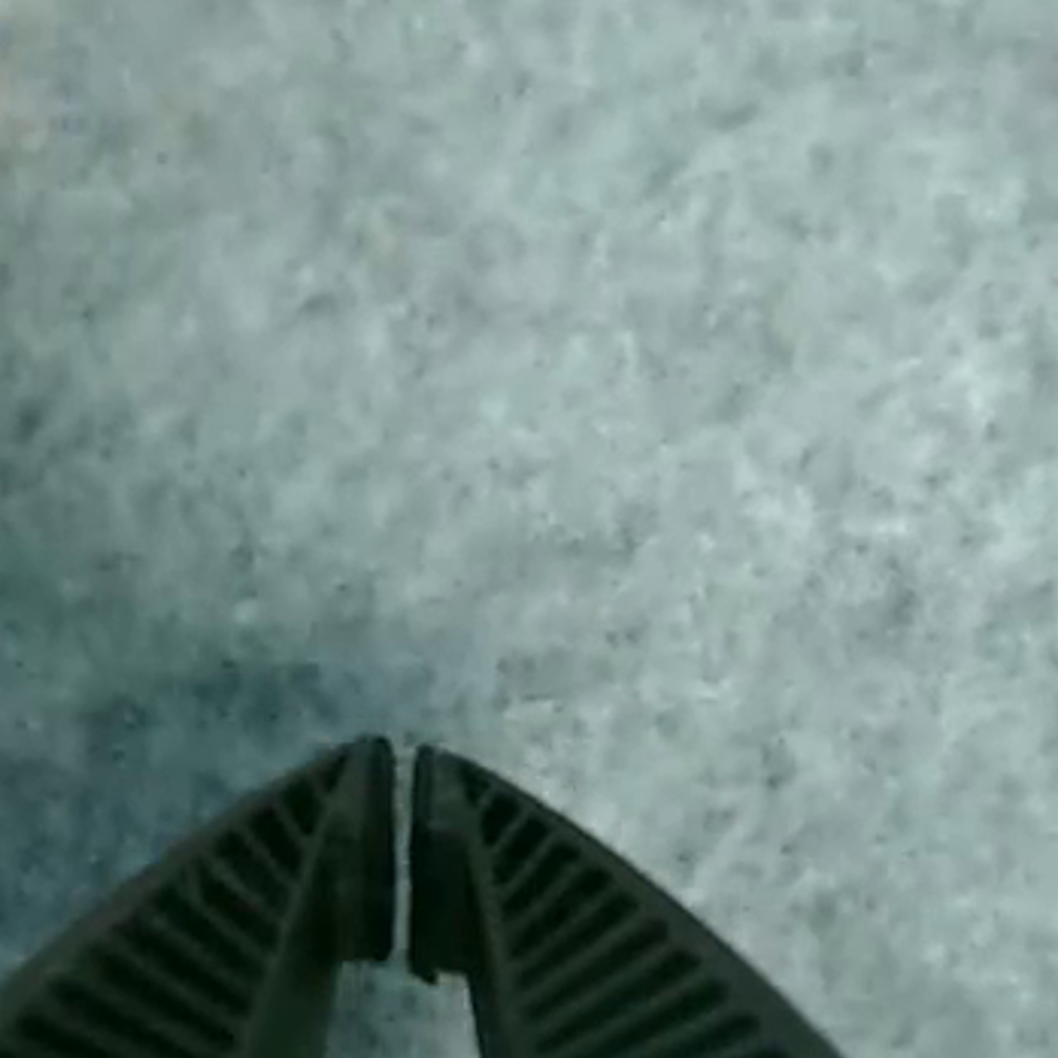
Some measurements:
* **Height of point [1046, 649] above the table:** 0 millimeters
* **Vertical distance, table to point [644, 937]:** 32 millimeters
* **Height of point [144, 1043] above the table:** 46 millimeters
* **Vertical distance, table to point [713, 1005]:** 37 millimeters
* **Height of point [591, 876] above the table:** 26 millimeters
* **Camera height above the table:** 136 millimeters
